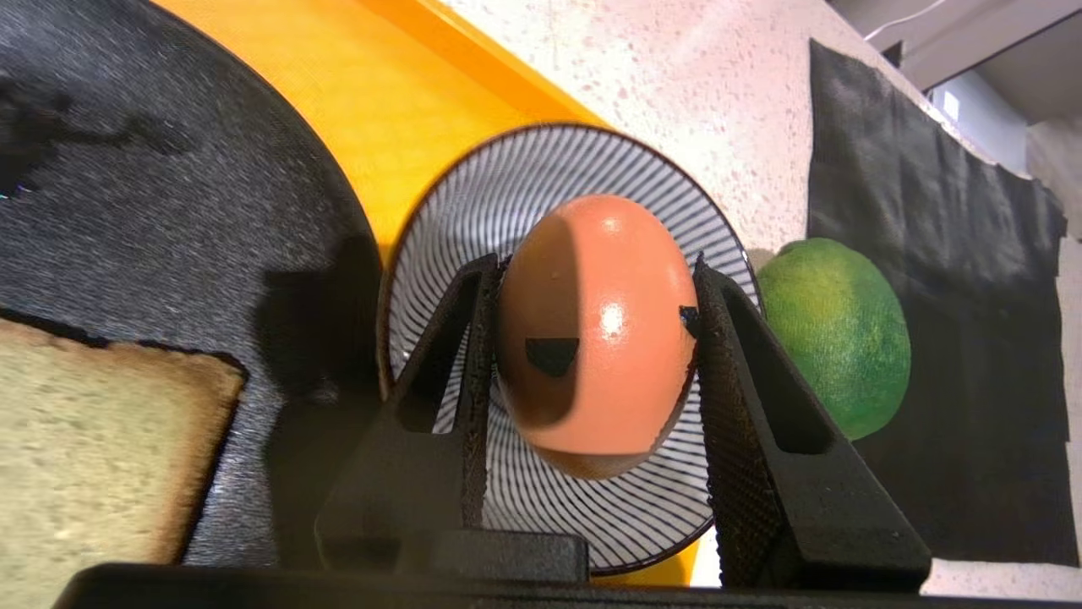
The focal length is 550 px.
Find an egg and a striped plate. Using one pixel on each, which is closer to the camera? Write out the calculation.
Egg: pixel (595, 341), depth ≈ 9.1 cm
Striped plate: pixel (640, 514), depth ≈ 14.5 cm
Compare the depths: 9.1 < 14.5
Closer: egg
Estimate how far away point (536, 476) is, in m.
0.15
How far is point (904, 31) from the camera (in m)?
1.29
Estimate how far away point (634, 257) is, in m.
0.10
